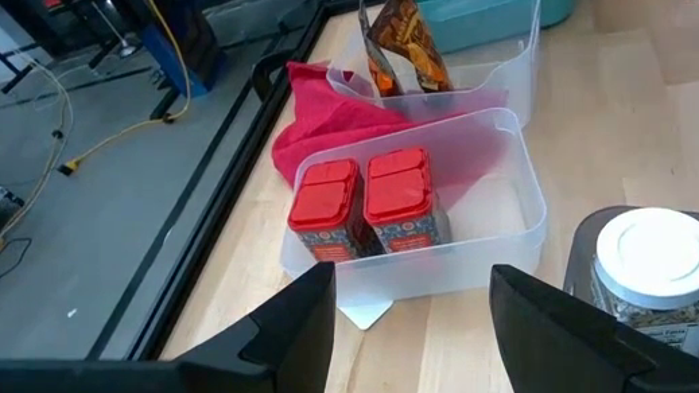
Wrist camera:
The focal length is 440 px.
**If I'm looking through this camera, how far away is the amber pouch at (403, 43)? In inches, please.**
16.7 inches

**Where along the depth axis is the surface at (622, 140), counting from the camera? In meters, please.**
0.361 meters

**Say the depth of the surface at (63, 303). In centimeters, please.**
193.9 centimeters

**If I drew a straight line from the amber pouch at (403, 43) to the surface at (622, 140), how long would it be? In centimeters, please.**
21.5 centimeters

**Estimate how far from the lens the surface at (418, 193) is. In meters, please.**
0.290 meters

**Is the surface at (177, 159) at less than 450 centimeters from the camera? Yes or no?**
yes

